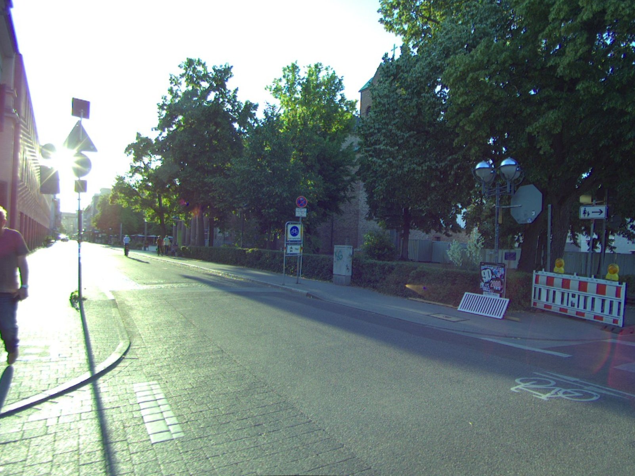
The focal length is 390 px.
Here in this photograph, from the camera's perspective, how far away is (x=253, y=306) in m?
8.97

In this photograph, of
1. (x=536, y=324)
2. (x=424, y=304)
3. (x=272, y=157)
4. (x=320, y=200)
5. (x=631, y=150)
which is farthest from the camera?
(x=320, y=200)

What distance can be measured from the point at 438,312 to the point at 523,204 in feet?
10.8

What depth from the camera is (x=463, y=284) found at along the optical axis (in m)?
10.9

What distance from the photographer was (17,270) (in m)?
4.21

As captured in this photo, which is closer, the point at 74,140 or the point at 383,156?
the point at 74,140

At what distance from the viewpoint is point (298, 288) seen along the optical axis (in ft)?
43.5

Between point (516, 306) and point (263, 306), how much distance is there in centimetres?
700

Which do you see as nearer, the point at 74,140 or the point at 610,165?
the point at 74,140

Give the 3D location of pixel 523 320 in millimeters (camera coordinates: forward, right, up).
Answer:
(9212, 4738, -1835)

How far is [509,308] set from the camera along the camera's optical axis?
1082 cm

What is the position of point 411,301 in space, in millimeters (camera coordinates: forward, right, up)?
(11149, 2643, -1716)

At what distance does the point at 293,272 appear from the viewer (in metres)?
17.7

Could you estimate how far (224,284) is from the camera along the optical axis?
500 inches

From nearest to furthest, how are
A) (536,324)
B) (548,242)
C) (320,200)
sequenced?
(536,324), (548,242), (320,200)

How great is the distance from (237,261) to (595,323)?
58.3 feet

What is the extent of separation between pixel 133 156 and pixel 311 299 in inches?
1653

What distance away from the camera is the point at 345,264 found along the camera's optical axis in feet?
47.7

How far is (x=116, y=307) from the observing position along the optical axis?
812 centimetres

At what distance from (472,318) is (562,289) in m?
3.08

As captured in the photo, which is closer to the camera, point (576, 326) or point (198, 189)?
point (576, 326)

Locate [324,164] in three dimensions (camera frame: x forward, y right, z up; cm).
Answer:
(4176, 70, 753)

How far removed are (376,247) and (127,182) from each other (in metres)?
37.1
